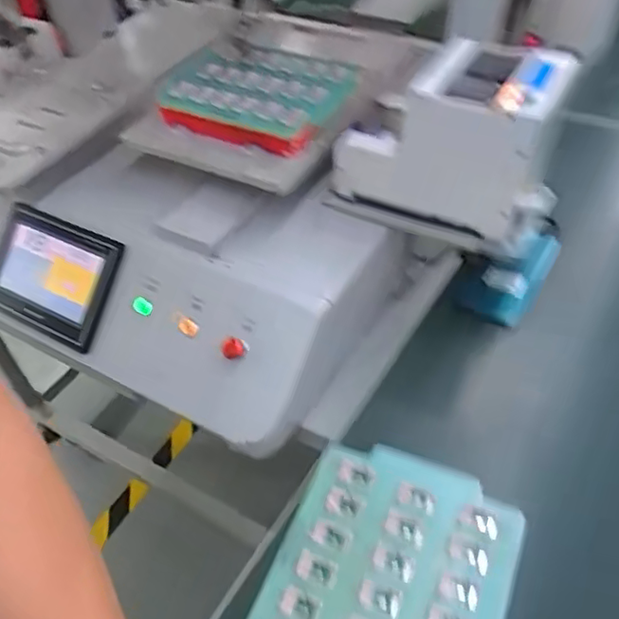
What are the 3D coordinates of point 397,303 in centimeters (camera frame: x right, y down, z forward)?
(11.5, -0.6, 79.3)

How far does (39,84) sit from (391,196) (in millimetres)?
559

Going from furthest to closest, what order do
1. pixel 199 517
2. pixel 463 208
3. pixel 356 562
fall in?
1. pixel 199 517
2. pixel 463 208
3. pixel 356 562

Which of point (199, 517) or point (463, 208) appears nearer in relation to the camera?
point (463, 208)

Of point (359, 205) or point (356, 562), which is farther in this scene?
point (359, 205)

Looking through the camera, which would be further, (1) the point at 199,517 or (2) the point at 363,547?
(1) the point at 199,517

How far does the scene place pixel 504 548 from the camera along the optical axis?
49.2cm

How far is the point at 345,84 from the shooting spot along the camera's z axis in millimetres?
747

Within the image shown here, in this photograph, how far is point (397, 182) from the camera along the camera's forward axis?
0.673 metres

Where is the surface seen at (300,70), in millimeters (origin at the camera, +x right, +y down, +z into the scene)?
(-13, -293, 765)

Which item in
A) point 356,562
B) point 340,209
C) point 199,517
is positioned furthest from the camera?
point 199,517

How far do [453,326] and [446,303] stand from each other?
0.125 feet

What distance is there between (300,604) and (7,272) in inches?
22.30

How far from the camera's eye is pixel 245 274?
0.666 m

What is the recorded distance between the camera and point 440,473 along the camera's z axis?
0.533 m

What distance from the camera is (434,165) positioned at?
2.088ft

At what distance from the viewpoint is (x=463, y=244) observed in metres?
0.676

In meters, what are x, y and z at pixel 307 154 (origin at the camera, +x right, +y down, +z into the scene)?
(-0.003, -0.175, 0.695)

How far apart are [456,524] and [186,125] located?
0.544 meters

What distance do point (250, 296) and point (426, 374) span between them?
8.92 inches

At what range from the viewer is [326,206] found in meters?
0.729

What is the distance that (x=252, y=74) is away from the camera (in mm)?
767

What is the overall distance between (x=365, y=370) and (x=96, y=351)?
33.1 centimetres
